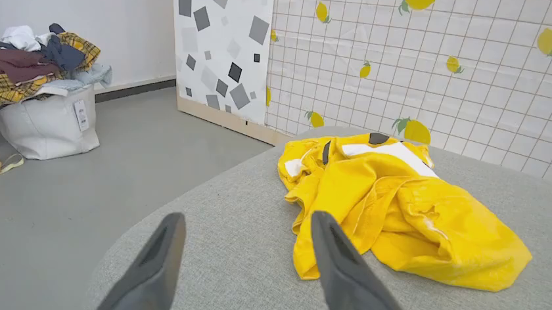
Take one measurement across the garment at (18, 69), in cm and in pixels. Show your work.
Real size ~ 10.0 cm
Edge pixels: (17, 82), (20, 50)
Apparent size = sqrt((20 - 17)**2 + (82 - 50)**2) = 32 px
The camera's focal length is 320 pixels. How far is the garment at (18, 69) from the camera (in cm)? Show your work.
Distance from the camera = focal length * real size / apparent size = 320 * 10.0 / 32 = 100.0 cm
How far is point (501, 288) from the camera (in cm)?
24.8
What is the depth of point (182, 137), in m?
1.455
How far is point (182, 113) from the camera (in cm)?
172.0
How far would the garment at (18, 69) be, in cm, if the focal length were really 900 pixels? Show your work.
Distance from the camera = focal length * real size / apparent size = 900 * 10.0 / 32 = 281.2 cm
